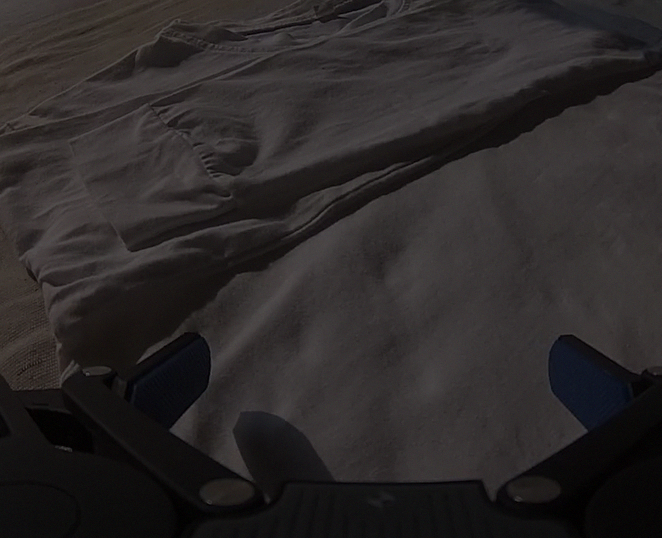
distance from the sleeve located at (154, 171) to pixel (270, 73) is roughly ten centimetres
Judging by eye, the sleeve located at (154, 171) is twenty-three centimetres from the camera.
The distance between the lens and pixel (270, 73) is twenty-nine centimetres.
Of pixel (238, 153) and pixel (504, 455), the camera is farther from pixel (238, 153).
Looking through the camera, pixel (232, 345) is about seventeen centimetres away.
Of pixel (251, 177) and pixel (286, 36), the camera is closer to pixel (251, 177).
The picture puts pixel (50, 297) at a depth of seventeen centimetres.
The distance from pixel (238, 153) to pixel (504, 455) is seventeen centimetres.
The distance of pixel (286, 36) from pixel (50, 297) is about twenty-three centimetres.
